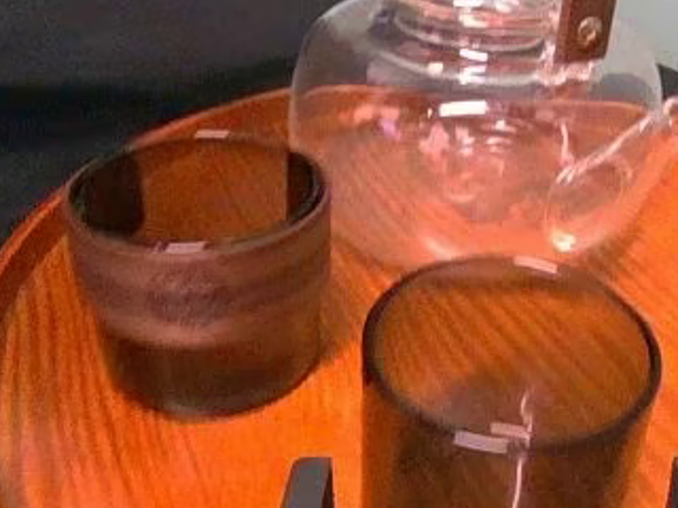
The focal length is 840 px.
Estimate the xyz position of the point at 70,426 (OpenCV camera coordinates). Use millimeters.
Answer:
(-75, 49, 252)

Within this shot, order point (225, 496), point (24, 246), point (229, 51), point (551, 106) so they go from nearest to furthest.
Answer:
1. point (225, 496)
2. point (551, 106)
3. point (24, 246)
4. point (229, 51)

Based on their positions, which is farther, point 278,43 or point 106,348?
point 278,43

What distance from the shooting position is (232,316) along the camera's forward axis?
22.7cm

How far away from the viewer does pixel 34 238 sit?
0.317 metres

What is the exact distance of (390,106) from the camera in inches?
11.20

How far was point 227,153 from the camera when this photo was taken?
27.3cm

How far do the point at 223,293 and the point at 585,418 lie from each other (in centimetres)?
9.8

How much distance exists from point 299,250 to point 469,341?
5.2cm

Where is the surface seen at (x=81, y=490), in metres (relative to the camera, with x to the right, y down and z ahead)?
(-0.066, 0.062, 0.233)

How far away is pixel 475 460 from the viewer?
0.532 ft

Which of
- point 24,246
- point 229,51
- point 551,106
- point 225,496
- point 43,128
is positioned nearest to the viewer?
point 225,496

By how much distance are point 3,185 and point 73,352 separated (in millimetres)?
134

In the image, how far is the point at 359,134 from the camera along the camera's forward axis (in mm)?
290

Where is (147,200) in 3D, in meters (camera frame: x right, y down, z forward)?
(-0.058, -0.017, 0.271)

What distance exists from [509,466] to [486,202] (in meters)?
0.135

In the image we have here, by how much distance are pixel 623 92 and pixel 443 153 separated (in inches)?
2.68

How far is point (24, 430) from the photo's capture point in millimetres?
251

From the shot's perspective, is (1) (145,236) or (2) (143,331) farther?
(1) (145,236)

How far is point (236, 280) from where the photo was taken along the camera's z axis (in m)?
0.222

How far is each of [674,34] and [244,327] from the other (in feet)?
1.286

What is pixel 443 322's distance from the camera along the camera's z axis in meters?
0.220
